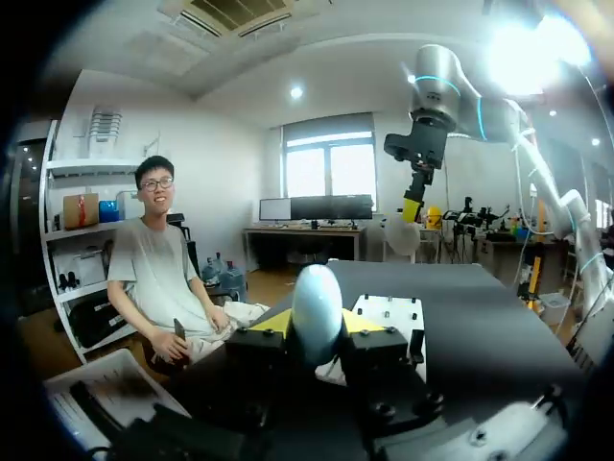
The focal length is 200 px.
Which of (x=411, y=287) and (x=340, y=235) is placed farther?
(x=340, y=235)

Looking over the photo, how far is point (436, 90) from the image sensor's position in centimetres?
23.1

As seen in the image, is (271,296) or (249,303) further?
(271,296)

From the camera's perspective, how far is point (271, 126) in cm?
307.1

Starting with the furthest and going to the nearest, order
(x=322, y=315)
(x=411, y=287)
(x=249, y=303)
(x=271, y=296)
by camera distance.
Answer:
(x=271, y=296) > (x=249, y=303) > (x=411, y=287) > (x=322, y=315)

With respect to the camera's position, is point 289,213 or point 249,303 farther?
point 289,213

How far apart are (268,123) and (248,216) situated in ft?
5.262

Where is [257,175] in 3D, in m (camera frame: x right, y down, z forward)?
(-0.962, -0.983, 3.139)

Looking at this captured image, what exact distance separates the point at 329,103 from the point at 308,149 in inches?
35.53

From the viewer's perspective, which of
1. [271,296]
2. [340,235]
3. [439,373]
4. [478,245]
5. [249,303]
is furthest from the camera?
[340,235]

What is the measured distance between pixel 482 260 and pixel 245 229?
2.982 meters

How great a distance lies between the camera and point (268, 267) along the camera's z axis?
3.274 metres

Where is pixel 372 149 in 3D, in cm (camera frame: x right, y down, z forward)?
(84.4, -127.0, 273.2)

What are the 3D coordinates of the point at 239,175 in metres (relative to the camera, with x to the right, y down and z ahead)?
(-1.138, -0.885, 2.763)

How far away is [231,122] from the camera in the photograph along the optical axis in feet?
8.166

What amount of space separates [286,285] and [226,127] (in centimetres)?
238.2

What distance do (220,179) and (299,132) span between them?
1.567 metres

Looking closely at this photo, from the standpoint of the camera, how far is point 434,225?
2.059 metres

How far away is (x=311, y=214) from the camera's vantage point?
2779 mm

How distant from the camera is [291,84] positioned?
192.5cm

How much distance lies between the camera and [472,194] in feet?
7.053

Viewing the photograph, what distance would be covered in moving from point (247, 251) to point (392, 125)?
289.7 centimetres

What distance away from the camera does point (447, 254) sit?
2136 mm
